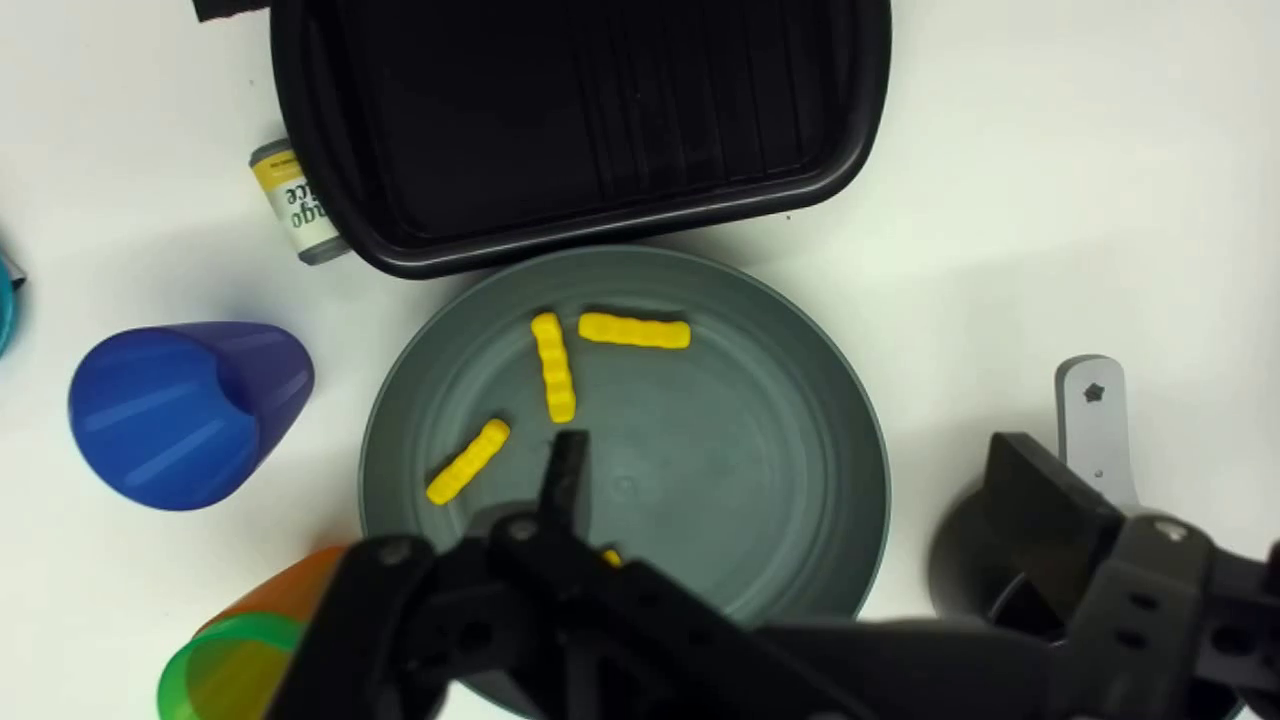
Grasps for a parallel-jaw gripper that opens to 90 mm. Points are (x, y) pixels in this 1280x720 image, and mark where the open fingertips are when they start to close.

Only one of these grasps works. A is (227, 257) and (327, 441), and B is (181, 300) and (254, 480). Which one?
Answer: B

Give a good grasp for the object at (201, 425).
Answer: [[157, 309], [266, 481]]

